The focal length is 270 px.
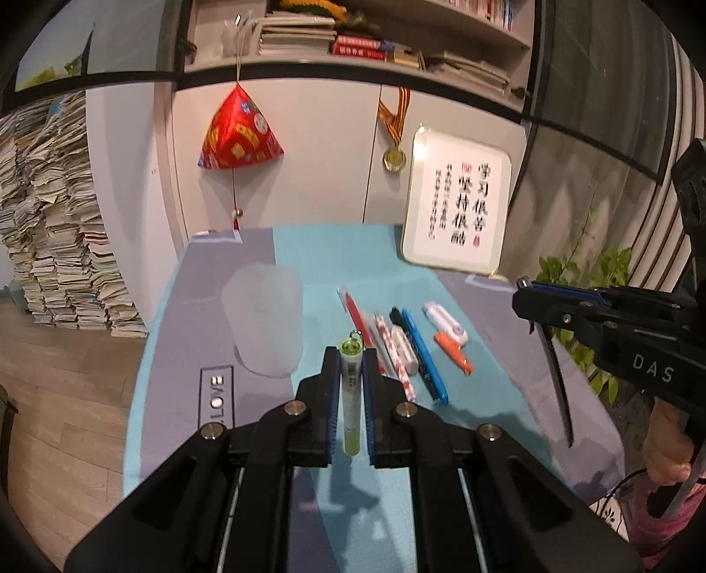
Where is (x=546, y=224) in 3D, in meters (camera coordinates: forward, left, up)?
(0.744, -0.659, 0.219)

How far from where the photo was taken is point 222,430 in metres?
0.06

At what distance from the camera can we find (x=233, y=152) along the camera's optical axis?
0.44 metres

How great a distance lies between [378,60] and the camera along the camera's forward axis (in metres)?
0.50

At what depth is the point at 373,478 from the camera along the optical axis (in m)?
0.19

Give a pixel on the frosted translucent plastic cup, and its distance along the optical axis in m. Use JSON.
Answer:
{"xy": [264, 321], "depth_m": 0.210}

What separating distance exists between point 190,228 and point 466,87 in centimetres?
88.7

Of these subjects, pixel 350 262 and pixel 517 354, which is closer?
pixel 517 354

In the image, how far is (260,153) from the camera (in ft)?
1.70

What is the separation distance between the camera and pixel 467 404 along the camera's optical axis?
25.6 cm

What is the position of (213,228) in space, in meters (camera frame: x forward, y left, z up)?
(0.672, 0.395, 0.164)

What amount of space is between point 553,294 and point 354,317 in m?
0.25

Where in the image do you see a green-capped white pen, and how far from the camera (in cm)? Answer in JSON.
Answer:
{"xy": [351, 387], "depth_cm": 11.8}

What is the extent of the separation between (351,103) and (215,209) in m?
0.45

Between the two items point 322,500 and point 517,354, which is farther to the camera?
point 517,354

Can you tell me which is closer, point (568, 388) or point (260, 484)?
point (260, 484)

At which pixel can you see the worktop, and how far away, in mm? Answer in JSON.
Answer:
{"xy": [326, 256], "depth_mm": 447}

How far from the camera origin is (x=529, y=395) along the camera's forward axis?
10.39 inches

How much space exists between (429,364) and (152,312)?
873mm

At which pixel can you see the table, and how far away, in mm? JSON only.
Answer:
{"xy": [212, 282], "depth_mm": 362}

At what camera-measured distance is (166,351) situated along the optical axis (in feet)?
0.84
